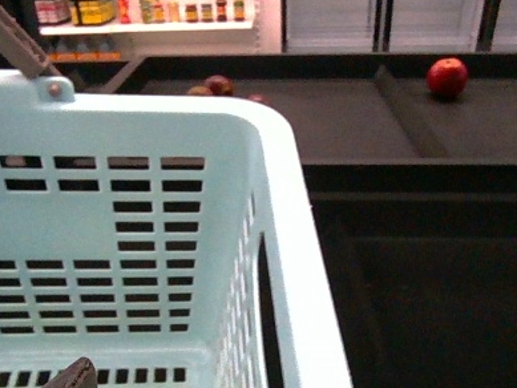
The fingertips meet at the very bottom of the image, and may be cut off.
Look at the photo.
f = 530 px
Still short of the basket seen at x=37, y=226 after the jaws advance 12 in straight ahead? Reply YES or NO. NO
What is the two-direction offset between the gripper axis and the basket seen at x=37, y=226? left by 14.6 cm and down by 6.8 cm
